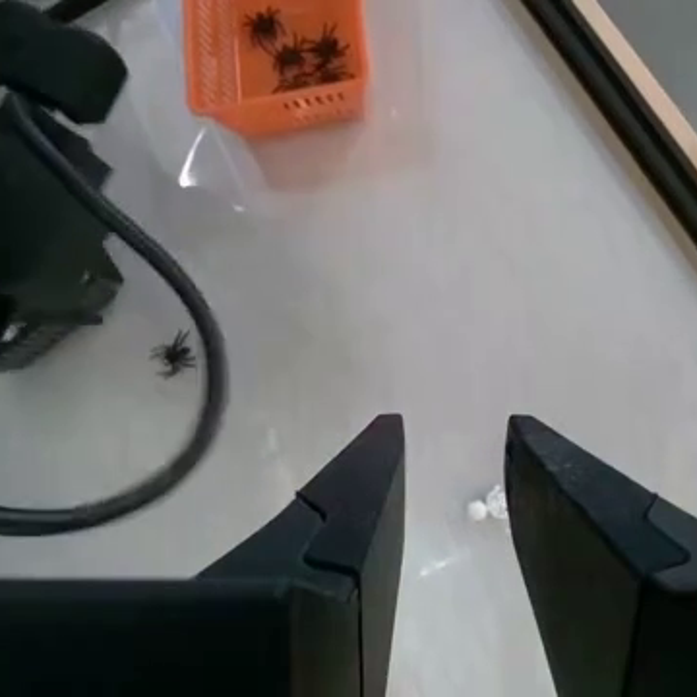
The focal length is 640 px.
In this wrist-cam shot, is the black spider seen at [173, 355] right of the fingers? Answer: No
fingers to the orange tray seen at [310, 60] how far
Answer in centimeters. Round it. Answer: About 40 cm straight-line.
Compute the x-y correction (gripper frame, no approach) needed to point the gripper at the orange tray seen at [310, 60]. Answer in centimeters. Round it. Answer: The sideways and vertical offset from the gripper's axis to the orange tray seen at [310, 60] is 8 cm left and 9 cm up.
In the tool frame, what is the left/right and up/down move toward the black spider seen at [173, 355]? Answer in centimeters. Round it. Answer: It's 16 cm left and 9 cm down in the gripper's frame.
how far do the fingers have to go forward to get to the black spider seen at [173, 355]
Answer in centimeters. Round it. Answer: 29 cm more.
